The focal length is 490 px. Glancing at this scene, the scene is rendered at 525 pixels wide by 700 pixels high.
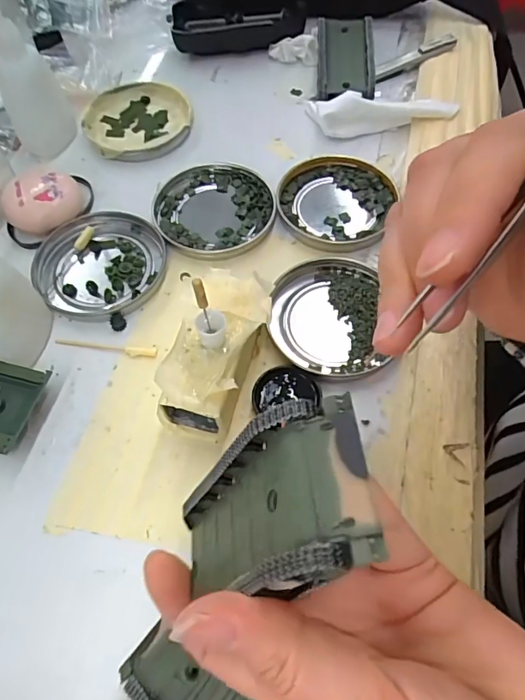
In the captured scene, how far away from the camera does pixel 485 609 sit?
15.2cm

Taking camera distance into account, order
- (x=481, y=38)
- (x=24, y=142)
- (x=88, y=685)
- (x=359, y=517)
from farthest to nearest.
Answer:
(x=481, y=38), (x=24, y=142), (x=88, y=685), (x=359, y=517)

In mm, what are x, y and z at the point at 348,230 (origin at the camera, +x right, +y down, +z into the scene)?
(56, -78, 319)

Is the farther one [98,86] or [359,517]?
[98,86]

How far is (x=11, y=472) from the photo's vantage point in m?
0.24

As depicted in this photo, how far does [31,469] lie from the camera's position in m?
0.25

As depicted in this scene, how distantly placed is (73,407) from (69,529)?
0.205ft

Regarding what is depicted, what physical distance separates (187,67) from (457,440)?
37.1cm

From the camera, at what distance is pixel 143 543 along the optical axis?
0.747ft

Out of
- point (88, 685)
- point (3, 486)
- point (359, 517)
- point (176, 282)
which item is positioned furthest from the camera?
point (176, 282)

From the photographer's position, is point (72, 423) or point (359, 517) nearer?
point (359, 517)

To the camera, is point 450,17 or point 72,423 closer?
point 72,423

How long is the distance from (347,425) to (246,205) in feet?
0.78

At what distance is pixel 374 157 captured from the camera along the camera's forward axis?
359mm

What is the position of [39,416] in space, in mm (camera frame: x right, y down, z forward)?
(-117, 35, 258)

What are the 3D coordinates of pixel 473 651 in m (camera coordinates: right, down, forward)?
(0.061, 0.088, 0.143)

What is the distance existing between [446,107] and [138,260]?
0.25 meters

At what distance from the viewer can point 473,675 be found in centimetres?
14.0

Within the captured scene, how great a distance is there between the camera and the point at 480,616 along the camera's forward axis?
150mm

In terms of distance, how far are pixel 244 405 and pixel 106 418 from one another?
7.3cm

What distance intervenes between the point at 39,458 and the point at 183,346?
0.09 meters

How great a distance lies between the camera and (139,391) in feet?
0.87

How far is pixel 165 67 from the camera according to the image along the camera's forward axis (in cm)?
41.7
